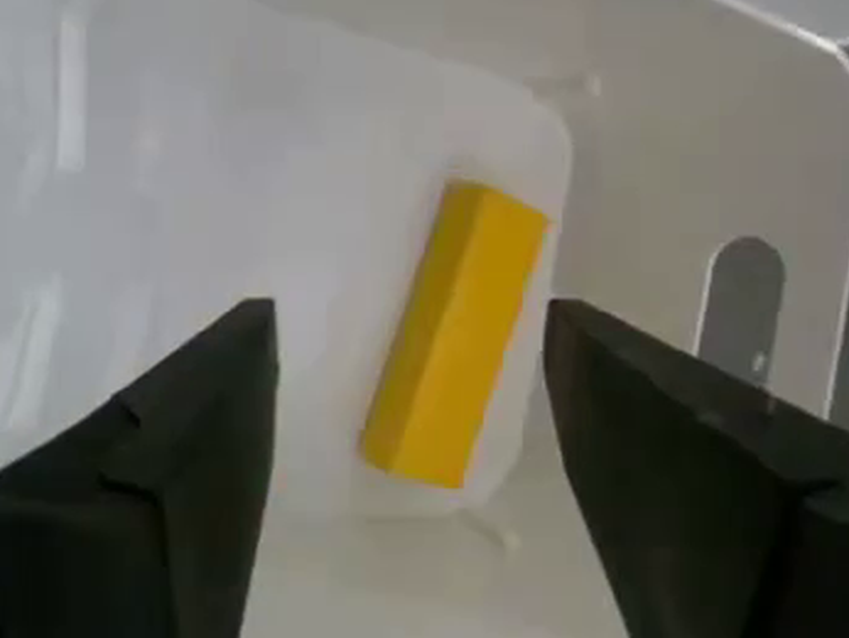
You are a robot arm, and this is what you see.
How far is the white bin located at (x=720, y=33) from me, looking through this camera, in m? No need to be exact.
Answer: 0.16 metres.
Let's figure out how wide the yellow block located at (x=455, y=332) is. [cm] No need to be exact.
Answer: 3 centimetres.
